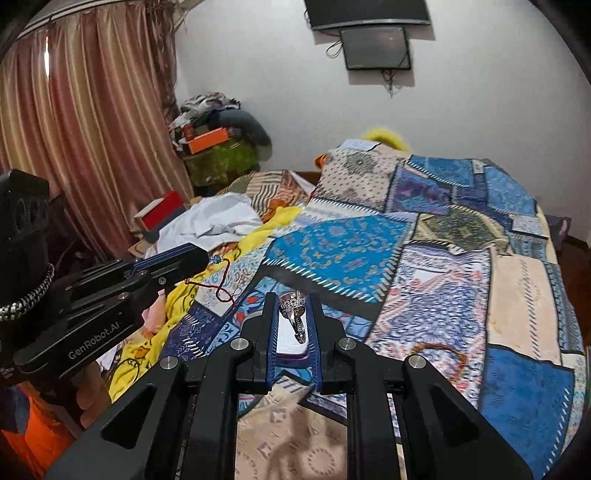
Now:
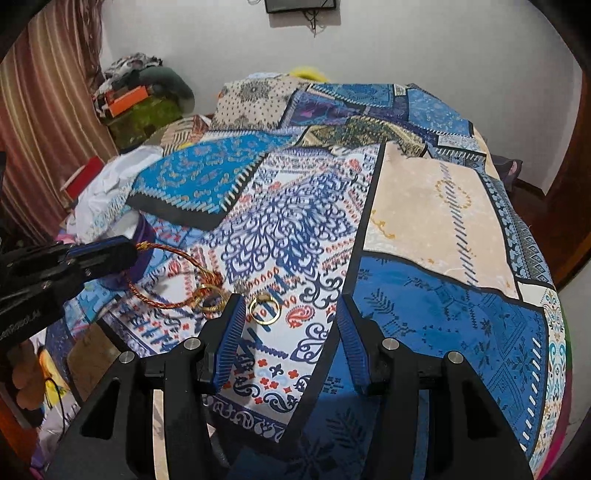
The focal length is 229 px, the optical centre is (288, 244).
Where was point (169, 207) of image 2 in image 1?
[322, 290]
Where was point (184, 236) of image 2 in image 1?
[349, 322]
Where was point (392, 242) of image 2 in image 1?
[500, 336]
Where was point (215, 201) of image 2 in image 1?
[369, 291]
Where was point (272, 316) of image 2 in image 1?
hidden
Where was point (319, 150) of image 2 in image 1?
[442, 250]
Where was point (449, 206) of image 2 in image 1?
[526, 300]
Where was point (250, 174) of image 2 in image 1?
[395, 269]
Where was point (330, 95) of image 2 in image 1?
[423, 172]
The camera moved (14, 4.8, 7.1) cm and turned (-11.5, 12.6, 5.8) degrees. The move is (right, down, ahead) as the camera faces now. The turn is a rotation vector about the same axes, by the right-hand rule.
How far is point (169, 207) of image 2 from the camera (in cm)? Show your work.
Match in image 1: (322, 290)
Lens distortion: too large to triangulate
Estimated depth ~ 27.8 cm
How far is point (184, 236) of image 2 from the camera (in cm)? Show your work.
Match in image 1: (349, 322)
Lens distortion: too large to triangulate
Estimated depth ~ 24.2 cm
